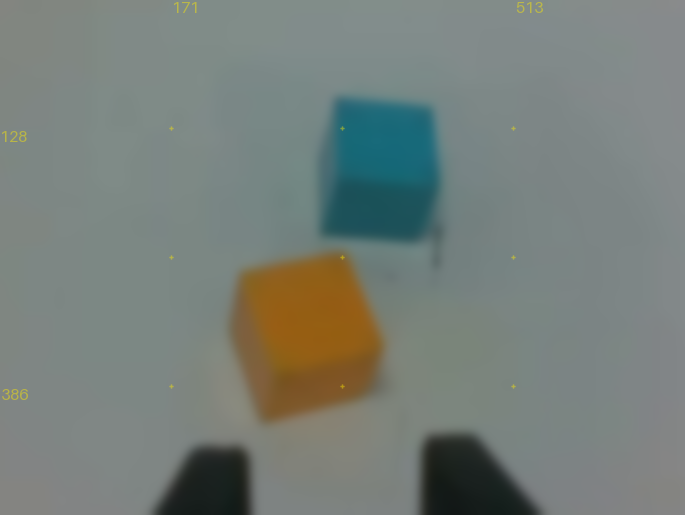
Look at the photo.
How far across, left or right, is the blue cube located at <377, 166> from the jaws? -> My estimate is 1.3 in to the right.
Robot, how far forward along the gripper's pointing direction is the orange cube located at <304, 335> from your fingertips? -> Approximately 8.9 in.
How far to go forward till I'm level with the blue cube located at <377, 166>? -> I'd say 11.5 in.
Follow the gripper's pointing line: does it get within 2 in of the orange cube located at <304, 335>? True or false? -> False
